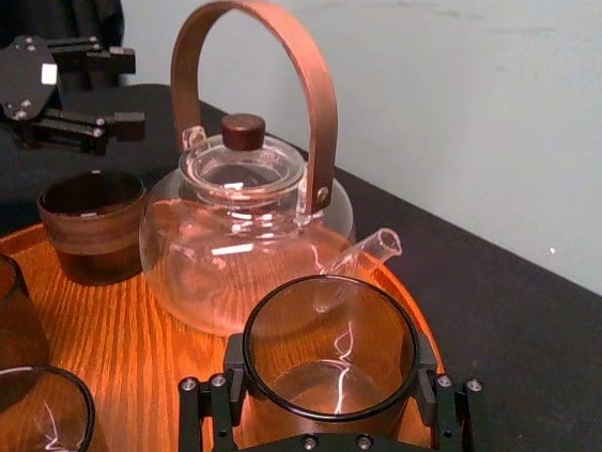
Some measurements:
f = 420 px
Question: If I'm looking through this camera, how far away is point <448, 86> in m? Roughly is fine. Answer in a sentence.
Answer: In camera coordinates, point <448, 86> has a depth of 0.37 m.

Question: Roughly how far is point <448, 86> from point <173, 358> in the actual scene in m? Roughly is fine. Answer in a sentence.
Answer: The real-world distance between point <448, 86> and point <173, 358> is approximately 0.31 m.

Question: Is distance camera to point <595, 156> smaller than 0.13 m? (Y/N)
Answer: N.

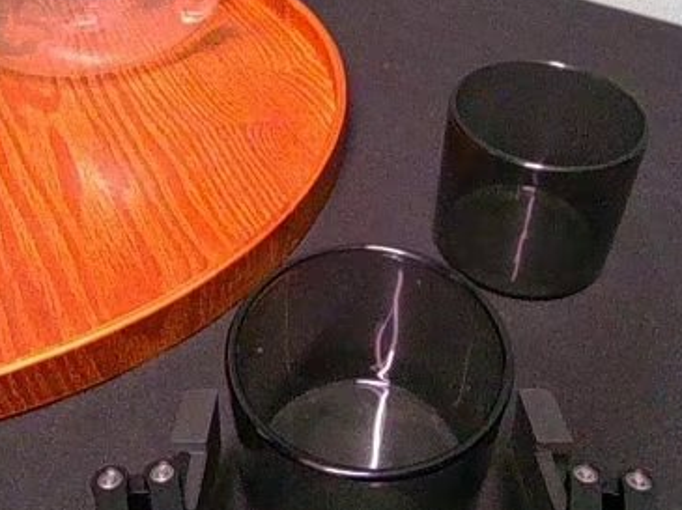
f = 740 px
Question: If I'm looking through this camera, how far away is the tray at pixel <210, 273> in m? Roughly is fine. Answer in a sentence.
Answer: In camera coordinates, the tray at pixel <210, 273> has a depth of 0.24 m.

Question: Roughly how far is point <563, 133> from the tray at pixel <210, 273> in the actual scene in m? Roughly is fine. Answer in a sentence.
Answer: The real-world distance between point <563, 133> and the tray at pixel <210, 273> is approximately 0.14 m.

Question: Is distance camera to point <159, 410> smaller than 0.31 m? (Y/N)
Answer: Y.

